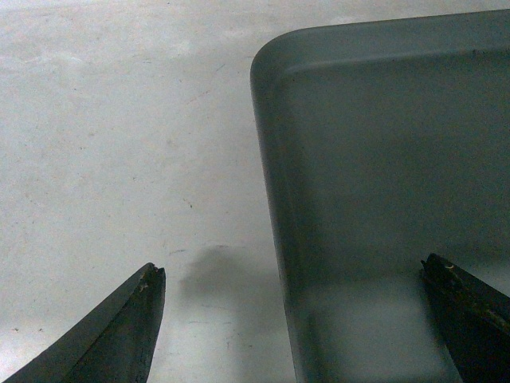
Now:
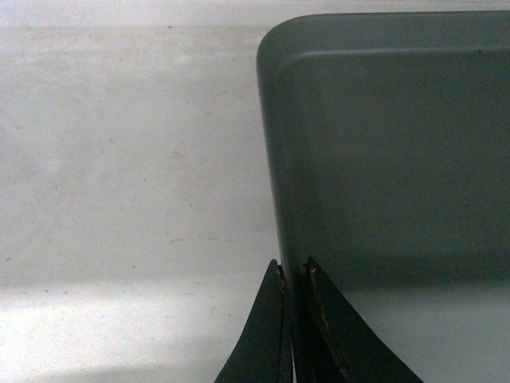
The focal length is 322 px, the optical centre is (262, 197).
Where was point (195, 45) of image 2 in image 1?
[184, 16]
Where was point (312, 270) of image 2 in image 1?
on the gripper
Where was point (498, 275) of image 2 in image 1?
out of view
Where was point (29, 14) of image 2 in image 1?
out of view
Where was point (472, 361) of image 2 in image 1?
out of view
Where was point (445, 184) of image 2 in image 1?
out of view
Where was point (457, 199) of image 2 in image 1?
out of view
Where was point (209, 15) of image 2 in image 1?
out of view
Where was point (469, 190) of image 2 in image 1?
out of view
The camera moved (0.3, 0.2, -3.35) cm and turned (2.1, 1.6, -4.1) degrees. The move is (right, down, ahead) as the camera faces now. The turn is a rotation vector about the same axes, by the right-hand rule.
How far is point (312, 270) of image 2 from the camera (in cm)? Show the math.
Same point in image 1: it moves with the camera, so can't triangulate
Depth by eye: about 8.7 cm
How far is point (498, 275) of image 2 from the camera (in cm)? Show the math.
Same point in image 1: out of view, so can't triangulate
Depth by eye: about 10.9 cm
